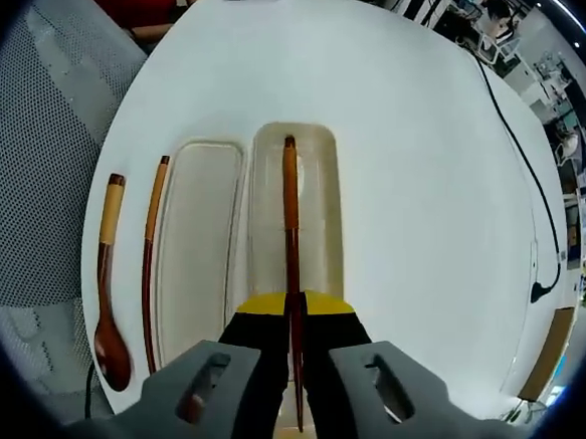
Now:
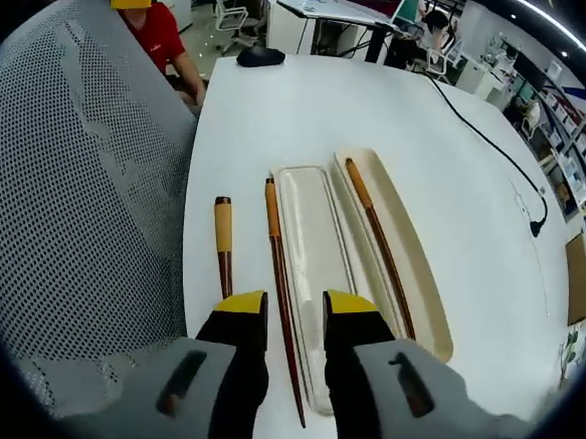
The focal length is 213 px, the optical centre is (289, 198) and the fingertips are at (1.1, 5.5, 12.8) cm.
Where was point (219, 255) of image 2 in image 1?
[100, 247]
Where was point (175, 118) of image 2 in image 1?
[121, 58]
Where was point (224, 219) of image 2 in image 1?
[111, 204]
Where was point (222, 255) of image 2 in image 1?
[102, 248]
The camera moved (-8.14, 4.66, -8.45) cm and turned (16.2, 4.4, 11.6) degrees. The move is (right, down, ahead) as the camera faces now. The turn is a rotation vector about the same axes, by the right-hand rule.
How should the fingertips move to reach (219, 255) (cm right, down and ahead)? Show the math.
Match in image 1: (100, 247)
Lens distortion: too large to triangulate
Depth by eye ≈ 16.7 cm
Right of the camera ≈ -5.9 cm
Down from the camera ≈ 4.8 cm
Offset = (right, down, depth) − fingertips = (-5.9, 4.8, 16.7) − (1.1, 5.5, 12.8) = (-7.0, -0.7, 3.9) cm
Between the fingers? no
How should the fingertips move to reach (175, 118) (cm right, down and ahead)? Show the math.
Match in image 1: (121, 58)
Lens distortion: too large to triangulate
Depth by eye ≈ 23.8 cm
Right of the camera ≈ -15.1 cm
Down from the camera ≈ -10.6 cm
Offset = (right, down, depth) − fingertips = (-15.1, -10.6, 23.8) − (1.1, 5.5, 12.8) = (-16.2, -16.1, 11.0) cm
Between the fingers? no
